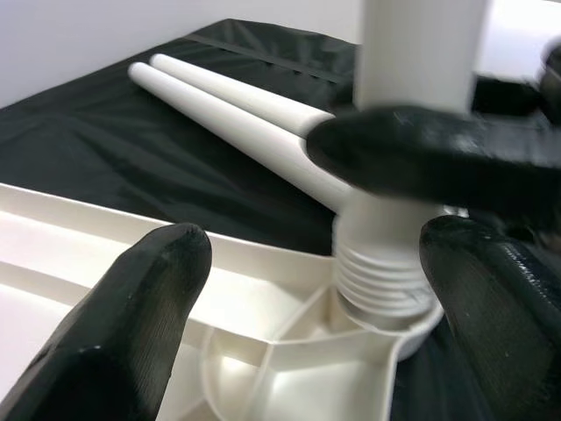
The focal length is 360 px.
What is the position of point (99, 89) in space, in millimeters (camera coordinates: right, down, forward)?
(-233, -154, 447)

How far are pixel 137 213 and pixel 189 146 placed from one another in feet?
0.314

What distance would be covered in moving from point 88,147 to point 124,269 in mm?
340

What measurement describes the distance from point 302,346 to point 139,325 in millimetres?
128

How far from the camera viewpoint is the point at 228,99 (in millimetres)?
367

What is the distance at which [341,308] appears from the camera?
179 mm

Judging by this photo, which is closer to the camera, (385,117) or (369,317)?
(385,117)

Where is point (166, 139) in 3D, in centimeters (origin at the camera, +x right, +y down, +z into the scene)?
(-12.0, -7.5, 36.4)

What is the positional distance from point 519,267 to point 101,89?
498 millimetres

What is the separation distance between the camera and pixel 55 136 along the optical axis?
0.372 meters

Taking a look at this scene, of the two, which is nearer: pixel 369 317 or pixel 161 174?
pixel 369 317

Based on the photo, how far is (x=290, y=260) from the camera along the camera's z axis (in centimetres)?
20.6

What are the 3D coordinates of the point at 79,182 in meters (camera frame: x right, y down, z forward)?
(-0.182, -0.026, 0.315)

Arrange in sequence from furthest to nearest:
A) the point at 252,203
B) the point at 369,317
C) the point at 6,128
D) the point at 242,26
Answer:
1. the point at 242,26
2. the point at 6,128
3. the point at 252,203
4. the point at 369,317

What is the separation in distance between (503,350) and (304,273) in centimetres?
14.6

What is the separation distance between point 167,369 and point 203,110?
30.4 centimetres

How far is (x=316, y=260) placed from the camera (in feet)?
0.648

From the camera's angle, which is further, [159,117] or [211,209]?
[159,117]

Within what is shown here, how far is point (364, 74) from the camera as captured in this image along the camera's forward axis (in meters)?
0.117

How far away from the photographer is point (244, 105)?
353mm

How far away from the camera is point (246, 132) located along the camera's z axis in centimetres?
30.9

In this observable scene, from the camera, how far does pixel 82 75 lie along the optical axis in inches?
18.46

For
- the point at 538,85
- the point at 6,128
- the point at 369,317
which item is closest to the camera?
the point at 538,85
